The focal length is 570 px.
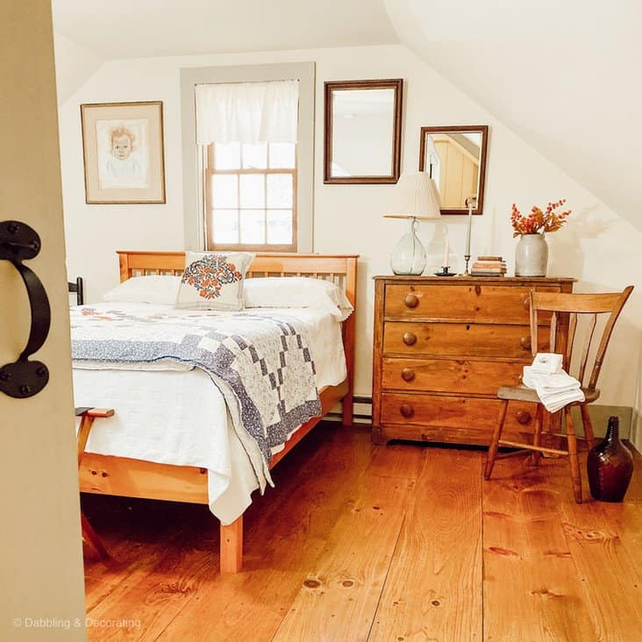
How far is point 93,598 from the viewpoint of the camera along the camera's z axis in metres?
1.69

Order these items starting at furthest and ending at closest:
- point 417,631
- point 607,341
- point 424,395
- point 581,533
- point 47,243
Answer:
1. point 424,395
2. point 607,341
3. point 581,533
4. point 417,631
5. point 47,243

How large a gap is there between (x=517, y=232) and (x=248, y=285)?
1506 millimetres

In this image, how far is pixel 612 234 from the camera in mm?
3238

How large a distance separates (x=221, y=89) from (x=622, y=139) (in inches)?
95.6

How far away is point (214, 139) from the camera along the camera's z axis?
3639 millimetres

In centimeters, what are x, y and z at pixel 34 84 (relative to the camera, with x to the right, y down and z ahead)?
(-29, -24, 59)

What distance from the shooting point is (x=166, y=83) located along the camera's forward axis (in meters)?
3.67

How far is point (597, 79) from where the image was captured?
5.91 feet

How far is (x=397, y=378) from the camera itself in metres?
3.14

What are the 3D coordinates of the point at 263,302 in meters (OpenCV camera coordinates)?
(-0.32, -0.11, 3.19)

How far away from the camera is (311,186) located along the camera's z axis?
3.57 meters

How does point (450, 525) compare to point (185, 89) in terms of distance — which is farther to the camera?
point (185, 89)

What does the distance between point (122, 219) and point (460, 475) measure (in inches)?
106

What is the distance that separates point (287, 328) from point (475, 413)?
4.09 ft

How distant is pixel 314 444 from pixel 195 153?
198 centimetres

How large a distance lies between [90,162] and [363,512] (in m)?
2.93

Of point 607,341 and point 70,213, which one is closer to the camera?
point 607,341

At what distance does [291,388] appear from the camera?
92.1 inches

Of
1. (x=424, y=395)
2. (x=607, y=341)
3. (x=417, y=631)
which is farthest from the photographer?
(x=424, y=395)

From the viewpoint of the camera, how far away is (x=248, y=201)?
3.75 meters

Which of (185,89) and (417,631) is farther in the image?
(185,89)

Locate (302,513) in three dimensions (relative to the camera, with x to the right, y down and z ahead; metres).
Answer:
(-0.08, 0.78, 2.31)
